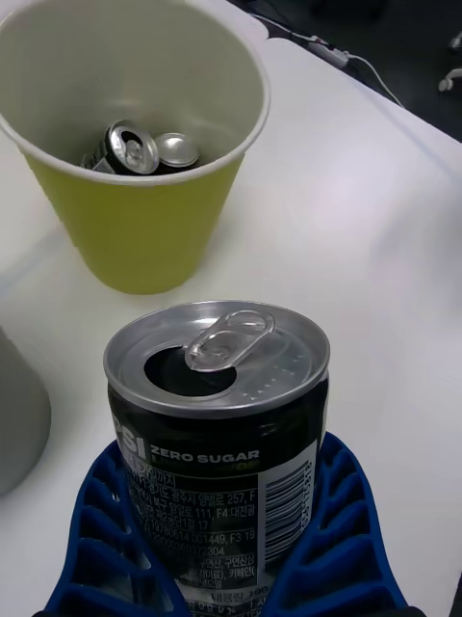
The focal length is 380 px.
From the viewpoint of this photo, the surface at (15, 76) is 0.292 m away.
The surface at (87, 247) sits 0.357 m from the camera.
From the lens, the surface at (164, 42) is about 0.344 m away.
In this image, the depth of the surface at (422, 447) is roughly 0.447 m.
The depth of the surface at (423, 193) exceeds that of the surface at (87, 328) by 0.174 m.
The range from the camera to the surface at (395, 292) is 0.522 m.
